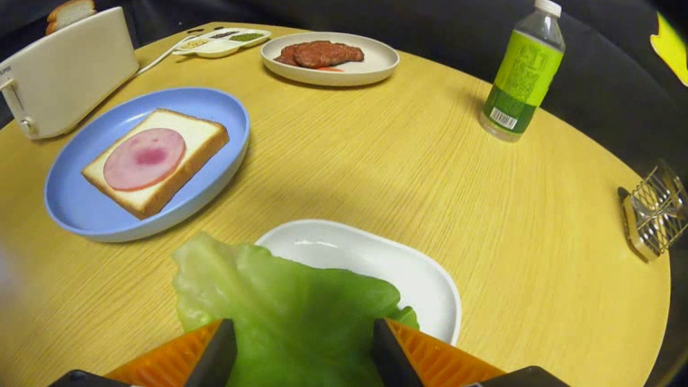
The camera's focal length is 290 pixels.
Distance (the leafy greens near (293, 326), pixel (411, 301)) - 3.1 inches
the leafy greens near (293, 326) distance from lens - 5.3 inches
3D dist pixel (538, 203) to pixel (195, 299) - 11.9 inches
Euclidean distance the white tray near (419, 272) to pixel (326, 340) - 3.1 inches
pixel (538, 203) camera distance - 9.8 inches
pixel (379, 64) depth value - 16.0 inches
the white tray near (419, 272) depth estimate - 7.1 inches
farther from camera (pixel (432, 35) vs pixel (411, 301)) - pixel (432, 35)
